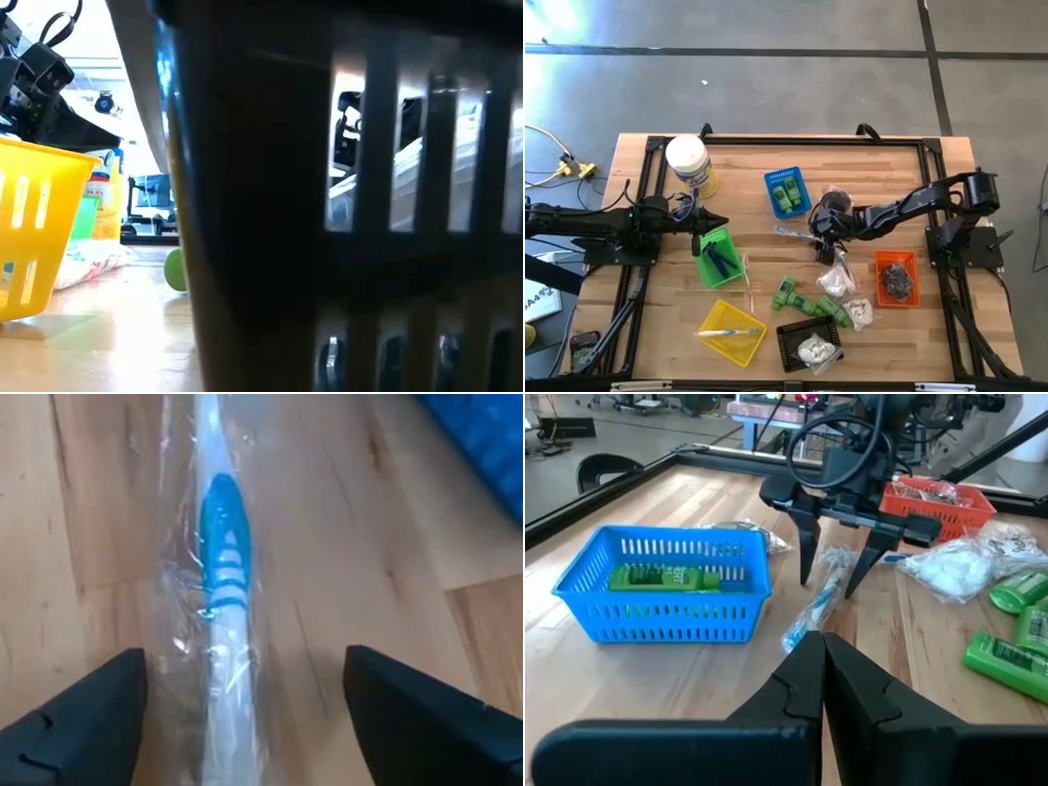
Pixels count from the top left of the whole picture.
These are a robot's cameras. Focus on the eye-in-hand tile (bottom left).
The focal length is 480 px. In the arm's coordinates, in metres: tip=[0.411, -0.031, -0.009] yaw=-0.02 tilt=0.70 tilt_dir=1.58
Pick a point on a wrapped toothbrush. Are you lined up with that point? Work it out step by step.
Wrapped toothbrush: at (220, 611)
Spot straight below the gripper: (253, 663)
Offset right in the picture ≈ -0.008 m
Offset up in the picture ≈ 0.008 m
Picture right, in the arm's axes = (cos(yaw), sin(yaw)) = (cos(-0.02), sin(-0.02)) = (1.000, -0.020)
Picture up, in the arm's axes = (-sin(yaw), cos(yaw)) = (0.020, 1.000)
Move = offset right * picture right + offset up * picture up = -0.008 * (1.000, -0.020) + 0.008 * (0.020, 1.000) = (-0.008, 0.008) m
Goal = tip + move = (0.411, -0.031) + (-0.008, 0.008) = (0.403, -0.023) m
Distance to move = sqrt((-0.008)^2 + 0.008^2) = 0.011 m
Lined up (within 0.02 m)? 0.011 < 0.02, so yes
